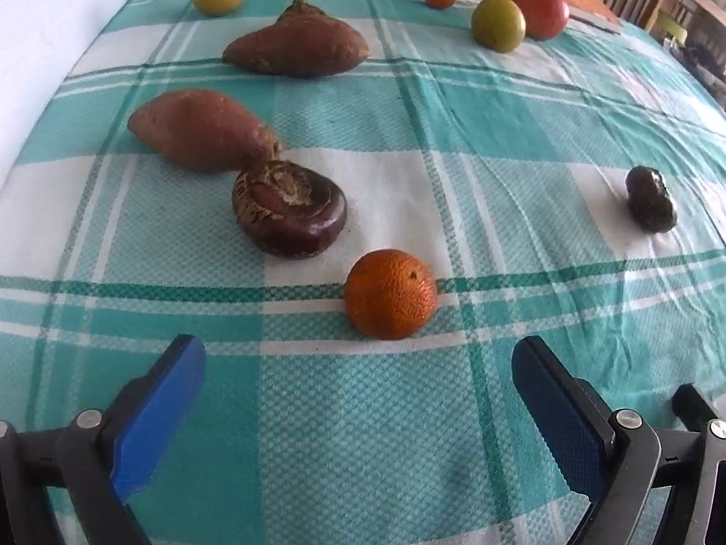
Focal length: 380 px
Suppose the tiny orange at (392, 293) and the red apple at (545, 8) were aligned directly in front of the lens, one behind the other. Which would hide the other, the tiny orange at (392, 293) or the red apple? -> the tiny orange
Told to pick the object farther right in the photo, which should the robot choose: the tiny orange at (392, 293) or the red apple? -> the red apple
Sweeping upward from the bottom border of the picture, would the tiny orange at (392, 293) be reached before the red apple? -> yes
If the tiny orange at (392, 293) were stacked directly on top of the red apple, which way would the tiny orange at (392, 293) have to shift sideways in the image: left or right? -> right
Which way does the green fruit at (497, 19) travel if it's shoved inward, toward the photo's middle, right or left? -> left
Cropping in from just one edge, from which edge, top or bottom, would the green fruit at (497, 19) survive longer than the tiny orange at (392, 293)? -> bottom
